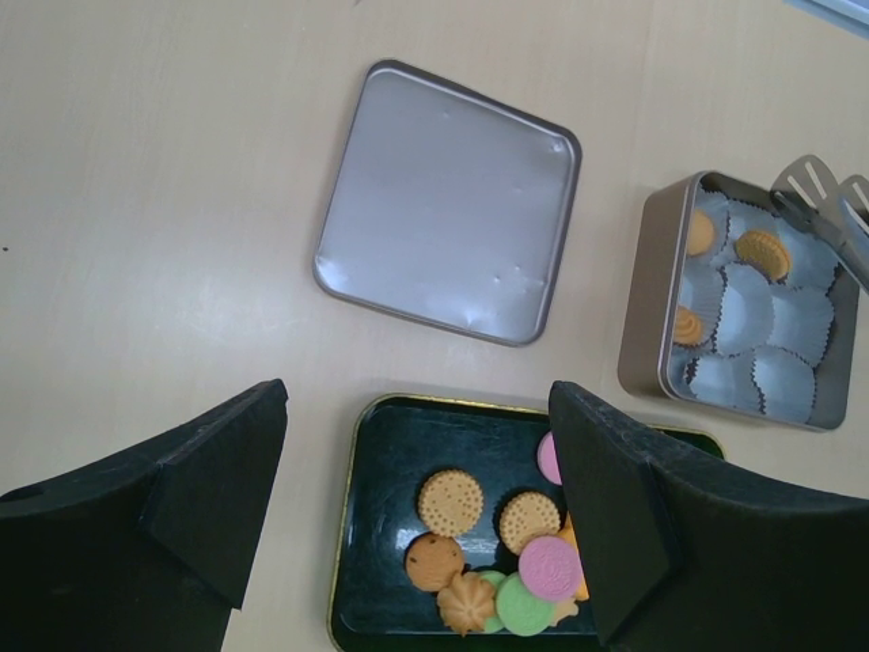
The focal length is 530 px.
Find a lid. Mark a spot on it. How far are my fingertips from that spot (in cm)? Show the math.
Where the fingertips would meet: at (417, 391), depth ≈ 14.9 cm
Lid: at (444, 231), depth ≈ 40.7 cm
Forward = object depth − fingertip depth = 40.7 − 14.9 = 25.8 cm
Right of the fingertips ≈ 1.1 cm
Down from the fingertips ≈ -9.4 cm
Total distance = √(forward² + right² + down²) = √(25.8² + 1.1² + (-9.4)²) = 27.5 cm
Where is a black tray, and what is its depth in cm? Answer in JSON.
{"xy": [412, 438], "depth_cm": 39.0}
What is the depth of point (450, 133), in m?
0.413
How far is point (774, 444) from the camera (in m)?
0.482
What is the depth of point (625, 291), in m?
0.449
